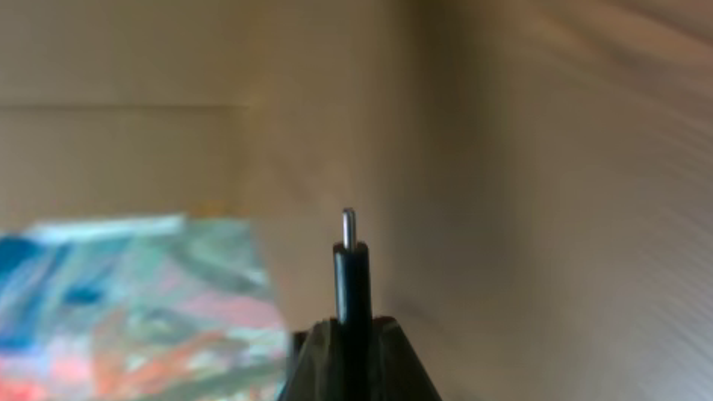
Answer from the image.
please estimate depth for the surface at [262, 309]
[A] 54 cm
[B] 207 cm
[C] 106 cm
C
Say which is nearer to the lens: the charger at pixel [347, 270] or the surface at [277, 18].
[A] the surface at [277, 18]
[B] the charger at pixel [347, 270]
B
If I'm looking through this camera, how far away is the surface at [492, 102]?
[A] 26 cm
[B] 15 cm
A
